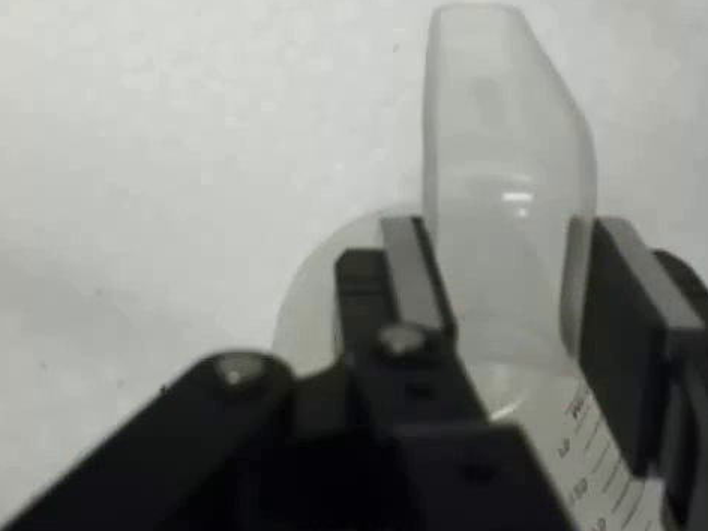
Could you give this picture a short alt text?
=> Translucent labware held over a white surface
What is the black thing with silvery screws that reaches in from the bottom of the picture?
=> It is a mechanical gripper.
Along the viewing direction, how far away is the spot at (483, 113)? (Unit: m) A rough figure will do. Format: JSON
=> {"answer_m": 0.19}
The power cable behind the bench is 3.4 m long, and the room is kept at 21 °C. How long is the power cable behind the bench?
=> The power cable is 3.4 m long.
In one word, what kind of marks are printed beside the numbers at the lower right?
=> Lines
